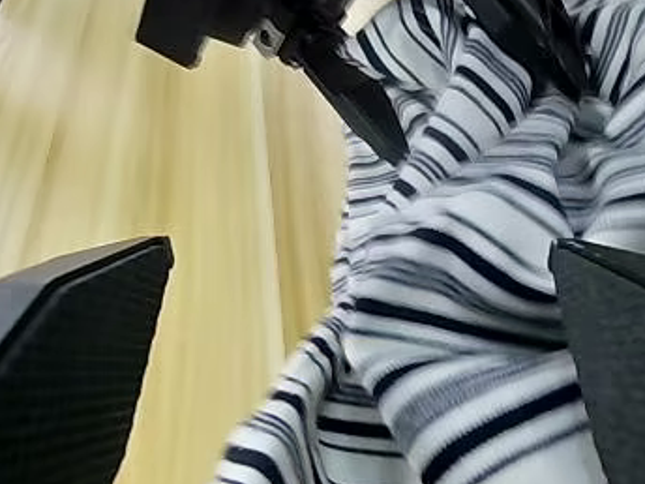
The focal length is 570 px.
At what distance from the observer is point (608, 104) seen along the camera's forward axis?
158 mm

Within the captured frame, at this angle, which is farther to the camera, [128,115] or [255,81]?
[128,115]

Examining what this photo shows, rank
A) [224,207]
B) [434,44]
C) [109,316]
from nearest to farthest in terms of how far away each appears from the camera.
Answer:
[109,316] < [434,44] < [224,207]

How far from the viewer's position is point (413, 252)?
0.154 meters

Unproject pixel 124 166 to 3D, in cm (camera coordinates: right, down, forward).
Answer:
(-14.7, -5.7, 43.8)

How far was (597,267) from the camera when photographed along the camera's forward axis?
0.080m

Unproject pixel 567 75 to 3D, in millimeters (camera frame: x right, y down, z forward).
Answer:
(71, -48, 158)

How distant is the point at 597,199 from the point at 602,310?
75 millimetres

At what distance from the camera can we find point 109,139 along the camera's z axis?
1.600 ft

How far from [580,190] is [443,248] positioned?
0.041m

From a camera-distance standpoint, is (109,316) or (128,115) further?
(128,115)

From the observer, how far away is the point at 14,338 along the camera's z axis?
6.5cm

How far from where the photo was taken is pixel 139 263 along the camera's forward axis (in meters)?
0.092

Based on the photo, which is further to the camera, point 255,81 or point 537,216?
point 255,81

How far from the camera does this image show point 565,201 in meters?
0.147

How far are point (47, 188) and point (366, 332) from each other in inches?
18.48

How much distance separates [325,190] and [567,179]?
12.7 centimetres

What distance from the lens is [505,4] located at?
15.6 centimetres

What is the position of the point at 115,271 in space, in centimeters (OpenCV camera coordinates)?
(-2.9, 0.4, 8.3)

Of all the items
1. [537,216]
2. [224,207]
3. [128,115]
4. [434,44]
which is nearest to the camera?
[537,216]

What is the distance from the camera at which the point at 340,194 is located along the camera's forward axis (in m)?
0.248

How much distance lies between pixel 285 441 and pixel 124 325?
85mm

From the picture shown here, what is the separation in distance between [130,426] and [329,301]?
137 millimetres
